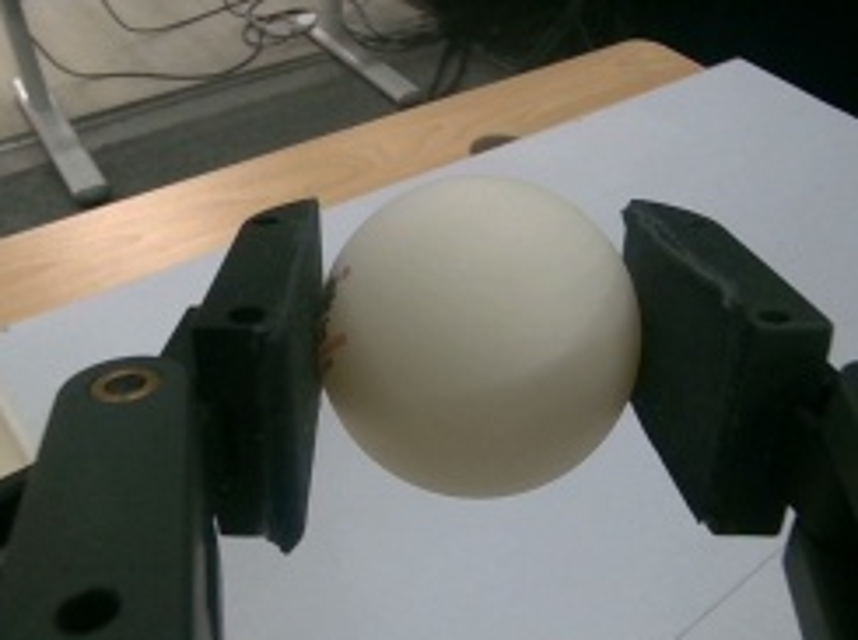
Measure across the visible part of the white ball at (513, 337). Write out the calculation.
True size ≈ 4.3 cm
Edge pixels: (327, 337), (639, 337)
Size in pixels = 639 − 327 = 312 px
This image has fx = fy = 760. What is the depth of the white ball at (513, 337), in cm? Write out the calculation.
Distance = focal length × true size ÷ size in pixels = 760 × 4.3 ÷ 312 = 10.5 cm
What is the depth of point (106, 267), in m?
0.451
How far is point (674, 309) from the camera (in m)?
0.096
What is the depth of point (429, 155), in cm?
56.0
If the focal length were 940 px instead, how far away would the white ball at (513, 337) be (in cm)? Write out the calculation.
Distance = focal length × true size ÷ size in pixels = 940 × 4.3 ÷ 312 = 13.0 cm
